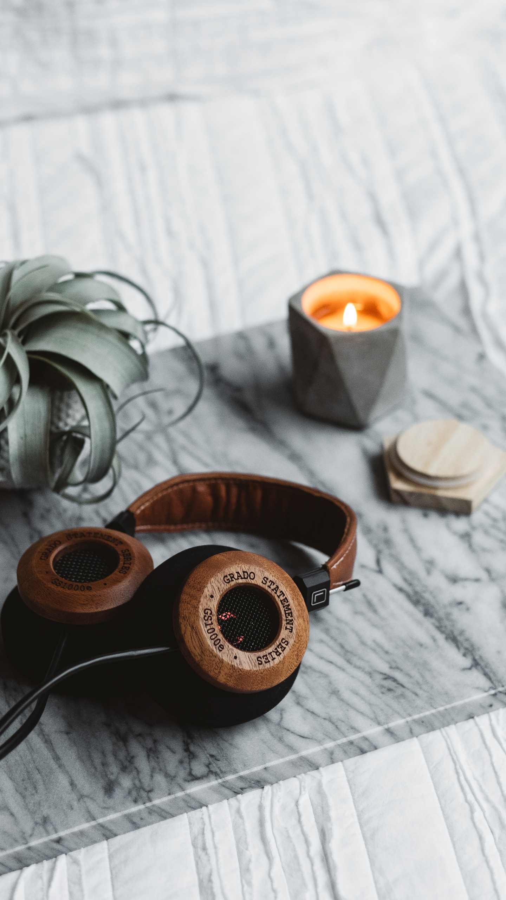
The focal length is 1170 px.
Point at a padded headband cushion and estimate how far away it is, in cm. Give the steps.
Position in the image: (253, 512)
Edges: (143, 494), (356, 532)
Size in the image = √((356 - 143)² + (532 - 494)²) = 216 px
Real size ≈ 12.8 cm
Depth = focal length · real size / size in the image = 1170 · 12.8 / 216 = 69.3 cm
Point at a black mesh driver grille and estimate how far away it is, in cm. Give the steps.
Position in the image: (247, 618)
Edges: (231, 589), (264, 647)
Size in the image = √((264 - 231)² + (647 - 589)²) = 67 px
Real size ≈ 3.3 cm
Depth = focal length · real size / size in the image = 1170 · 3.3 / 67 = 57.6 cm
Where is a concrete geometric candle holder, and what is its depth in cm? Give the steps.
Position in the image: (348, 347)
Edges: (343, 272), (350, 426)
Size in the image = √((350 - 343)² + (426 - 272)²) = 154 px
Real size ≈ 9.9 cm
Depth = focal length · real size / size in the image = 1170 · 9.9 / 154 = 75.2 cm
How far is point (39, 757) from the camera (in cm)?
59.8
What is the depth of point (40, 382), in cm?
68.5
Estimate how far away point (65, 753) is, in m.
0.600
